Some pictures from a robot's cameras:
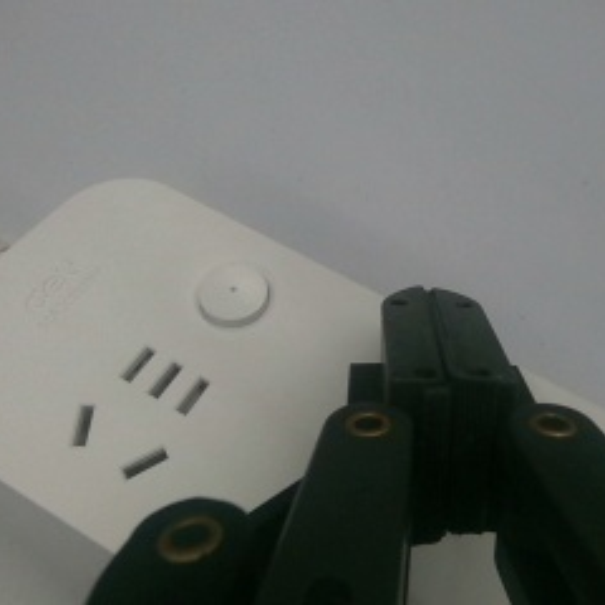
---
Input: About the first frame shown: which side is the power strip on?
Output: left
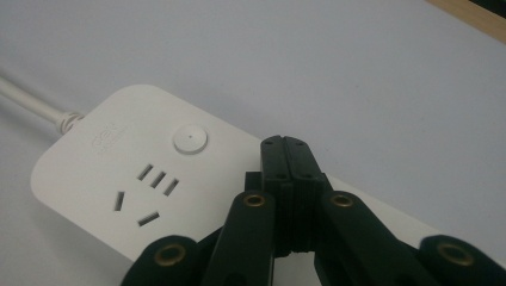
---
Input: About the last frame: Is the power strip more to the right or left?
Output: left
